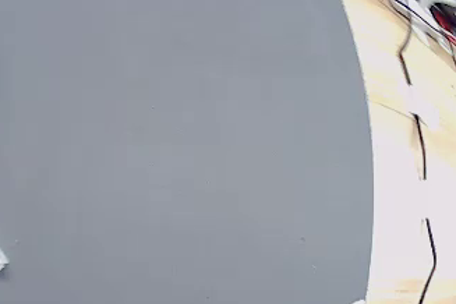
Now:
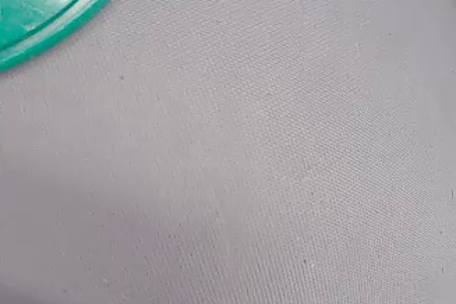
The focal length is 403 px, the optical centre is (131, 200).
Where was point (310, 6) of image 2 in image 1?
[42, 82]
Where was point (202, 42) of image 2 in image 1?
[3, 111]
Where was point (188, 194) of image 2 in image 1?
[2, 159]
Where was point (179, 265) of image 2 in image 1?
[1, 183]
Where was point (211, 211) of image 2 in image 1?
[9, 162]
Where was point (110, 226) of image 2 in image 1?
out of view
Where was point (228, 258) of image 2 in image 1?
[16, 177]
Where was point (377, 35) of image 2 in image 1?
[76, 77]
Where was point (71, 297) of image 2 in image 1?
out of view
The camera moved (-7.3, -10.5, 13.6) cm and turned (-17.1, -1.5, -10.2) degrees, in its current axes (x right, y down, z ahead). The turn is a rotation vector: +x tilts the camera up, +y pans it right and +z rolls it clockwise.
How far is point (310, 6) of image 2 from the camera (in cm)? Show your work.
In image 1: (42, 82)
Lens distortion: too large to triangulate
Estimated depth: about 7.2 cm
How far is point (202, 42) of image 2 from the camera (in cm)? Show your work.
In image 1: (3, 111)
Lens distortion: too large to triangulate
Estimated depth: about 7.6 cm
